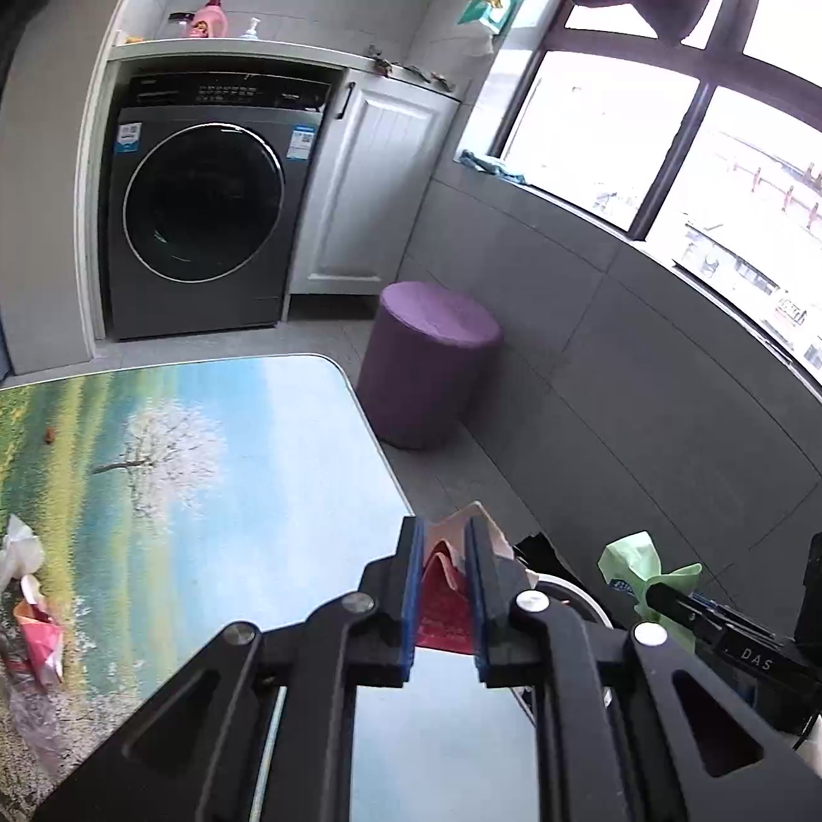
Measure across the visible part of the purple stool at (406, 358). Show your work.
Physical size ≈ 27.7 cm
Endpoints: (369, 340), (471, 391)
Size in pixels = √((471 - 369)² + (391 - 340)²) = 114 px
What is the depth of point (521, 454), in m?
1.007
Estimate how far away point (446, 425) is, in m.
1.018
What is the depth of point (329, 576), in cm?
24.1
